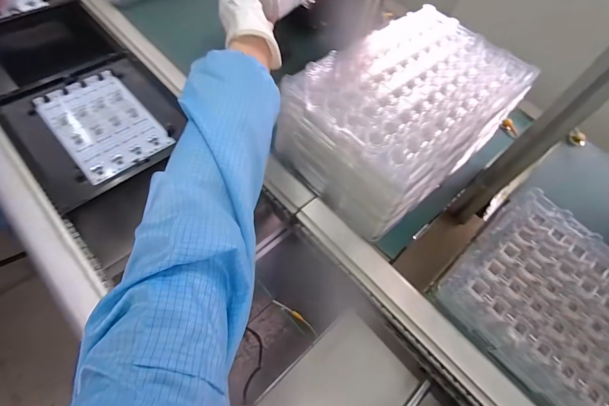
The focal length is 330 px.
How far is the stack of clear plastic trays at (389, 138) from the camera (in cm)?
50.1
